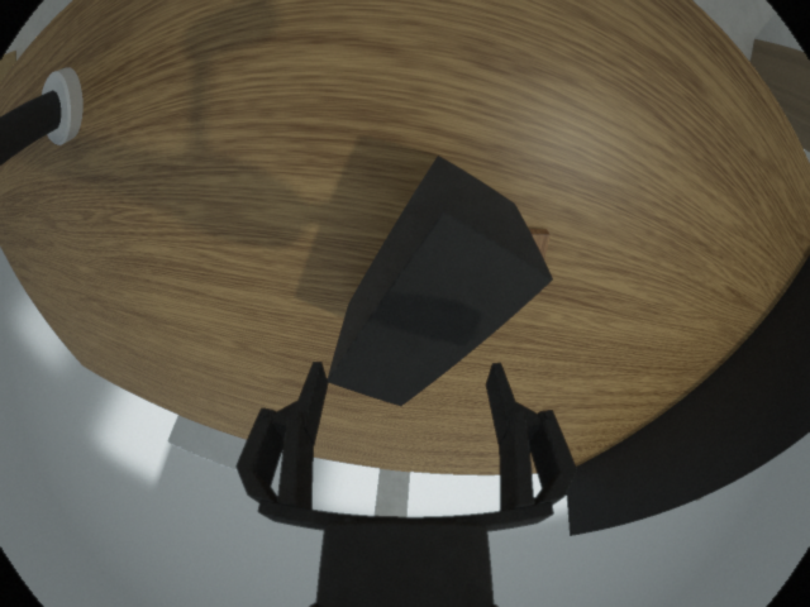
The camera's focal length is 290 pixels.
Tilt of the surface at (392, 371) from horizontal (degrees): 0°
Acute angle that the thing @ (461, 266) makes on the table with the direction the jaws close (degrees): 62°
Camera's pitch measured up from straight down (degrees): 44°
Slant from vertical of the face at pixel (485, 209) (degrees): 0°
